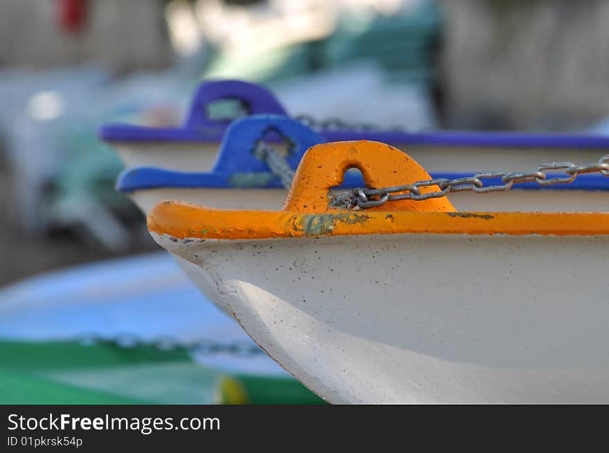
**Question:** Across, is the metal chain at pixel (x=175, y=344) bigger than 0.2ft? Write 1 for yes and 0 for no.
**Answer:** 0

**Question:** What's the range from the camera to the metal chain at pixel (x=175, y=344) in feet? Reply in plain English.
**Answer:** The metal chain at pixel (x=175, y=344) is at a depth of 9.1ft.

